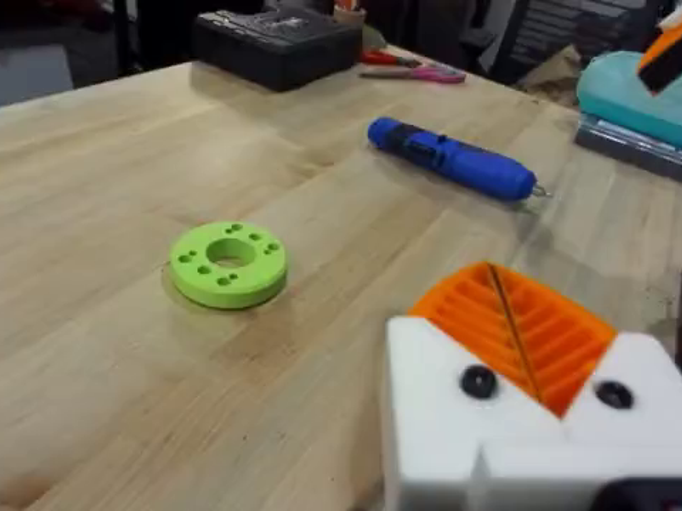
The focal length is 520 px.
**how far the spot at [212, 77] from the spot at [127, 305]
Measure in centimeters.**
The distance is about 45.8 cm.

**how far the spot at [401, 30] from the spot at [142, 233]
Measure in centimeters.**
The distance is about 150.3 cm.

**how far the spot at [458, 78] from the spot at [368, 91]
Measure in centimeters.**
The distance is about 19.8 cm.

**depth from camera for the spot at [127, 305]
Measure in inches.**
That's 14.6 in.

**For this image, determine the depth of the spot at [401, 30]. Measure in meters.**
It's 1.704 m away.

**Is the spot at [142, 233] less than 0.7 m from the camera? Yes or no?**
yes

